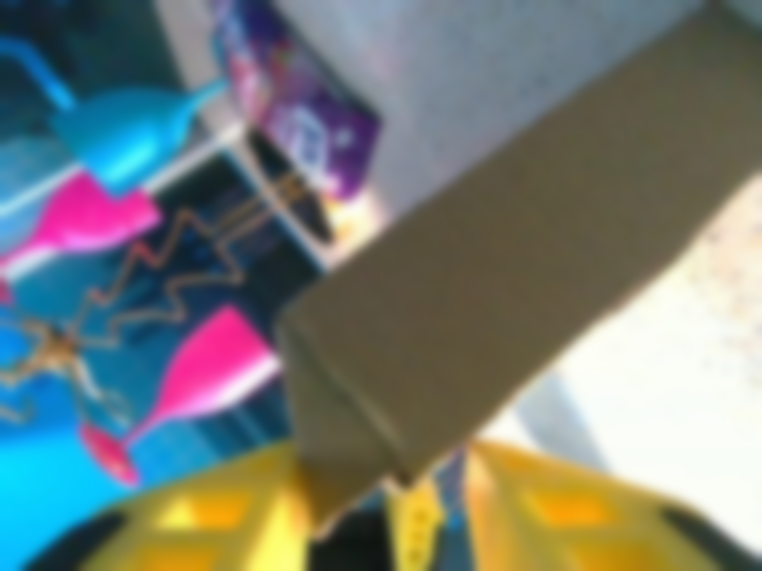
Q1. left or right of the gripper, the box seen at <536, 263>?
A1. Right.

